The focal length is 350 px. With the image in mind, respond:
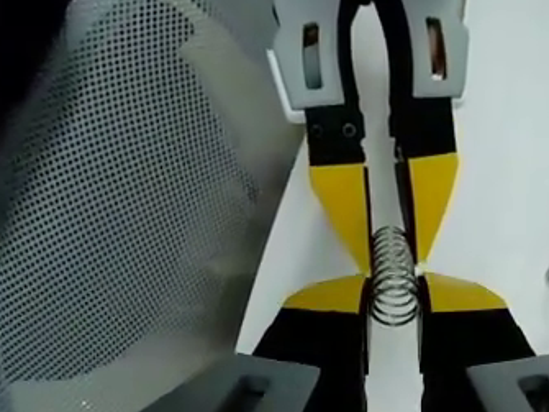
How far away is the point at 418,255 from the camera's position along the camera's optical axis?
13.2cm

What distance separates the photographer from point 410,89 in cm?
12.1

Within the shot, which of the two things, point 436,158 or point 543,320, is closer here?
point 436,158

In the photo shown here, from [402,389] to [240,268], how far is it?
0.18 meters

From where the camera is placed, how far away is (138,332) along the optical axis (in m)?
0.24

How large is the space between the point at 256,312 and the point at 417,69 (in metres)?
0.19

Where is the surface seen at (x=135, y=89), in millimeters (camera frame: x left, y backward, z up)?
(89, -193, 63)

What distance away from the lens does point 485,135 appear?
0.22 m

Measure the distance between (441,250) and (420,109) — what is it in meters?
0.13

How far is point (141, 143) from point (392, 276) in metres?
0.17

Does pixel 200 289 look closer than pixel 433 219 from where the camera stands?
No

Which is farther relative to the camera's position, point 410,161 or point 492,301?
point 410,161

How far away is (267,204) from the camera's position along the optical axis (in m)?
0.33

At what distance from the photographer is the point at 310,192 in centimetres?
25.2

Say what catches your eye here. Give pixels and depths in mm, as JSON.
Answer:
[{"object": "spring", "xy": [394, 270], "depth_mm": 122}]

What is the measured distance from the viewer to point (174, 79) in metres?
0.21

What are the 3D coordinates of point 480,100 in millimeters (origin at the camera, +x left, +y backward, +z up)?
(-160, -227, 79)

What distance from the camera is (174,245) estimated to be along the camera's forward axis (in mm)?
258
